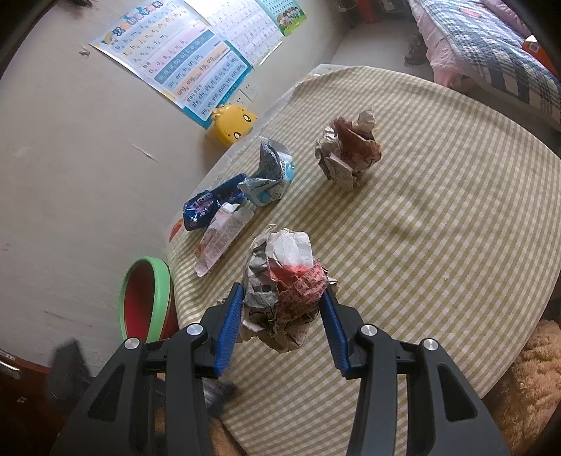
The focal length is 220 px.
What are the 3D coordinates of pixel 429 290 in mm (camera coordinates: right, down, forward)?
(129, 47, 151)

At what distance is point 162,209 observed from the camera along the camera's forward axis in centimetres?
63.0

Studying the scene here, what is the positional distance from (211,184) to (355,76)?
13.40 inches

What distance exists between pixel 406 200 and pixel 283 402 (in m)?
0.248

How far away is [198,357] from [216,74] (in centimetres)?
89.5

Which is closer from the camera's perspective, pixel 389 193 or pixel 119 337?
pixel 389 193

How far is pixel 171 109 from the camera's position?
55.5 centimetres

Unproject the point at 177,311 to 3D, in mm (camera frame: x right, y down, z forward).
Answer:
(-161, 116, 292)

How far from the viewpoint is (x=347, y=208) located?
0.737 feet

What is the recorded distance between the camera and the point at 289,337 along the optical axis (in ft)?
0.437

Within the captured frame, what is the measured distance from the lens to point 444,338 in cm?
12.7

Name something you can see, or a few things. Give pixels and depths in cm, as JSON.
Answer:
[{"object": "crumpled newspaper ball", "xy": [284, 260], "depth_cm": 11.7}, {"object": "dark blue wrapper", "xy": [207, 207], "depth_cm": 31.9}, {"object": "pink-white packet", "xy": [224, 242], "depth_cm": 27.2}, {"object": "silver-blue pouch", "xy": [270, 175], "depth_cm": 26.3}, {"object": "brown crumpled paper ball", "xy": [347, 154], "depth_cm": 20.7}, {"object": "bin", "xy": [161, 281], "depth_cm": 34.0}]

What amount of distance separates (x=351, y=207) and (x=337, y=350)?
173 mm

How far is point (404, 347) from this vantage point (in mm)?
69

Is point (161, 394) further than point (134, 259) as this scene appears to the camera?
No

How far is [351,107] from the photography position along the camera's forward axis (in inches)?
10.70

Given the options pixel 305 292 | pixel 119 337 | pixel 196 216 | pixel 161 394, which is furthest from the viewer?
pixel 119 337

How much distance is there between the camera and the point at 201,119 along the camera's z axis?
2.133 feet
